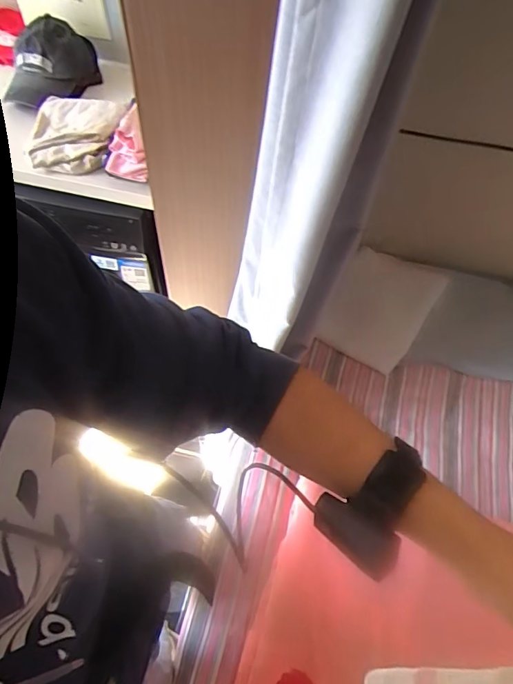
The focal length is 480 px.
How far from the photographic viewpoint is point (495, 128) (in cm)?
135.4

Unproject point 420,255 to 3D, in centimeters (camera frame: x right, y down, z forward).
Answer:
(44.1, -23.3, 128.1)

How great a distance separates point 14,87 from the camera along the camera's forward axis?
1.00 meters

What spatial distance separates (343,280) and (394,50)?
0.80m

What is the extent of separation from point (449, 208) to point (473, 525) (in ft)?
3.09

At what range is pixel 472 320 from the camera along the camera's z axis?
49.21 inches

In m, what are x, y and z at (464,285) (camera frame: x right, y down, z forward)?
(0.559, -0.151, 1.278)

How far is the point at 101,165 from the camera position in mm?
939

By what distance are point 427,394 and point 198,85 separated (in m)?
0.87

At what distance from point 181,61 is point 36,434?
2.217ft

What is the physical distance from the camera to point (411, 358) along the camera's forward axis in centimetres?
121.8

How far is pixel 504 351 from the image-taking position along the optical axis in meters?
1.22

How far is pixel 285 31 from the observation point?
602 millimetres

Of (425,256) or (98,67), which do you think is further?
(425,256)

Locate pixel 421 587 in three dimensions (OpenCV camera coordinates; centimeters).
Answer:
(27.9, 41.5, 80.2)

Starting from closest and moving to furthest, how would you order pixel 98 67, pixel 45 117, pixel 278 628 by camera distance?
1. pixel 278 628
2. pixel 45 117
3. pixel 98 67

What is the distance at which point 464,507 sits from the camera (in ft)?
1.17

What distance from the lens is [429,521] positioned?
0.36 meters

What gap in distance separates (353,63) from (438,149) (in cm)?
62.4

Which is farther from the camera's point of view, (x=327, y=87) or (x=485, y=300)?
(x=485, y=300)

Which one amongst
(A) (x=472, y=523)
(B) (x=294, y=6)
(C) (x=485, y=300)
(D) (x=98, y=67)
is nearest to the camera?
(A) (x=472, y=523)

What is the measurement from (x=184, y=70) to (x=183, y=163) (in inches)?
7.20

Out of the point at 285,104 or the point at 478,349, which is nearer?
the point at 285,104
